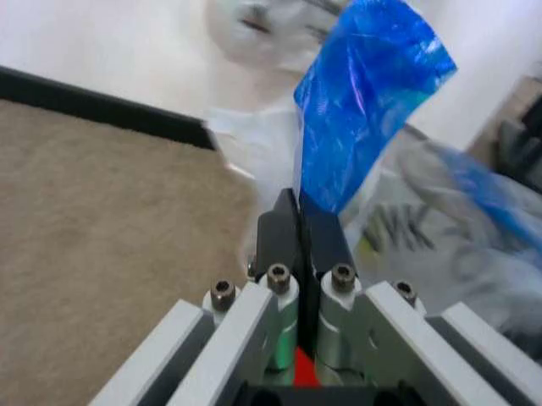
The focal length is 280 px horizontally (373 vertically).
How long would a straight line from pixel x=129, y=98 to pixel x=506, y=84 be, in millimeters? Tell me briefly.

The distance of pixel x=129, y=98 from pixel x=506, y=84 is about 742mm.

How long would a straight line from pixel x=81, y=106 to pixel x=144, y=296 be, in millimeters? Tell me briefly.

The distance of pixel x=81, y=106 from pixel x=144, y=296 is about 276mm.

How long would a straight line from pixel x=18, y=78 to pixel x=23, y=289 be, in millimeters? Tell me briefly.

The distance of pixel x=18, y=78 from pixel x=23, y=289 is about 256mm.

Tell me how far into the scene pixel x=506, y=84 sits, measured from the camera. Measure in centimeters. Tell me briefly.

In this image, the depth of pixel x=506, y=84 is roughly 57.0cm.

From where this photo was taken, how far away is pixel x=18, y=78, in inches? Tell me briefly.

The camera is separated from pixel x=18, y=78 by 16.5in.

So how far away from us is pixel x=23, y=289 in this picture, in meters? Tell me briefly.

Pixel x=23, y=289 has a depth from the camera of 0.329m.

